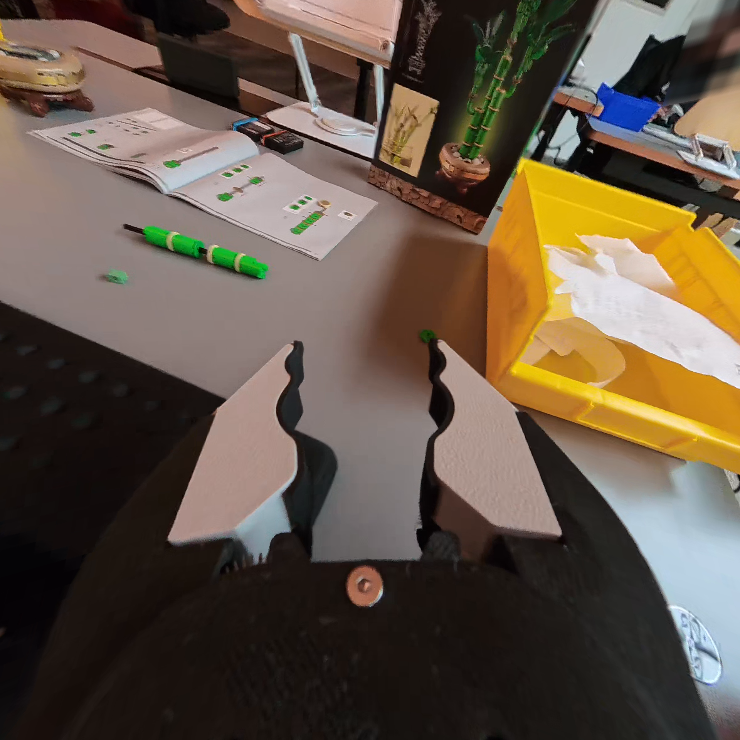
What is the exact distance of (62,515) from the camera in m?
0.144

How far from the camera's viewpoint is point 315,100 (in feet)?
1.948

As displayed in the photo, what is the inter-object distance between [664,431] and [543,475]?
8.88 inches

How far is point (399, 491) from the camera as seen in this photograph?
20.2 cm

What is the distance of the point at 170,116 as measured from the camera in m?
0.478

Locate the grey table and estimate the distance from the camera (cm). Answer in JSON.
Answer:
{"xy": [248, 320], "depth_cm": 26.4}

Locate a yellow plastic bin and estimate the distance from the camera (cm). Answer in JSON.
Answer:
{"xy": [517, 288], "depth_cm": 25.5}

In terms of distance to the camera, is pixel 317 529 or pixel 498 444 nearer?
pixel 498 444

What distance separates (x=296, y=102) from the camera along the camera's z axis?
2.089 ft

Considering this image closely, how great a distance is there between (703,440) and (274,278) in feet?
1.195

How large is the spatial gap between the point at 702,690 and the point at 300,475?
26.6cm

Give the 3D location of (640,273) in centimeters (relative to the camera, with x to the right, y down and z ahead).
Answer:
(26.1, -9.3, 30.0)

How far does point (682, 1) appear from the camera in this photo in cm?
262.9

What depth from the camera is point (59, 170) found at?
0.336 metres

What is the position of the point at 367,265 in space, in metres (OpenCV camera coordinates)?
(-0.003, -0.116, 0.345)

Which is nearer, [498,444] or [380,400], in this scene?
[498,444]

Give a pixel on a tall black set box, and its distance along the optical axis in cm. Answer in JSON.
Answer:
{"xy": [472, 112], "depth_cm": 36.3}

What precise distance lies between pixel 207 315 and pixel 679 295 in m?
0.452

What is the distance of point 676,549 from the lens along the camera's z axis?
0.710 feet

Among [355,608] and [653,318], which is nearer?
[355,608]
